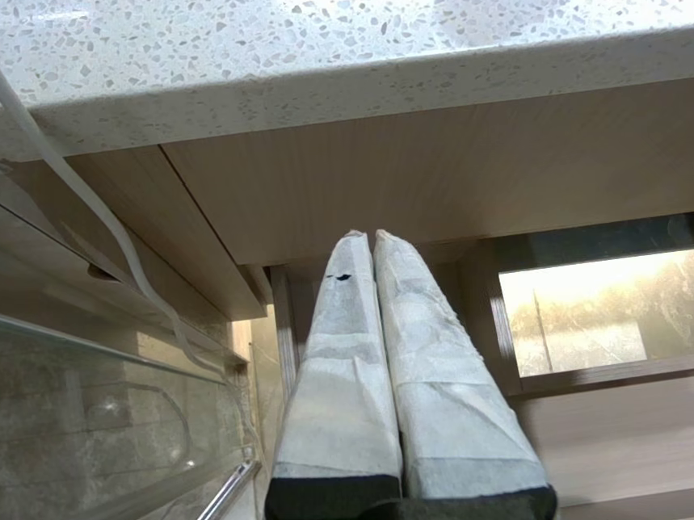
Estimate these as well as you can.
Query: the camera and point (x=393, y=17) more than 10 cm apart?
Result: yes
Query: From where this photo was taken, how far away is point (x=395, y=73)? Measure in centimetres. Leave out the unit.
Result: 22.0
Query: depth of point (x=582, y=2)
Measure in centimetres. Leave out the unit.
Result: 22.4
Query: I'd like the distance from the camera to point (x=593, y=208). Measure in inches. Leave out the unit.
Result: 20.9
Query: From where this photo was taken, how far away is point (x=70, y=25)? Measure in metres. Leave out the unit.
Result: 0.210
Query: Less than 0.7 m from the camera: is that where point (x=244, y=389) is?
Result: no
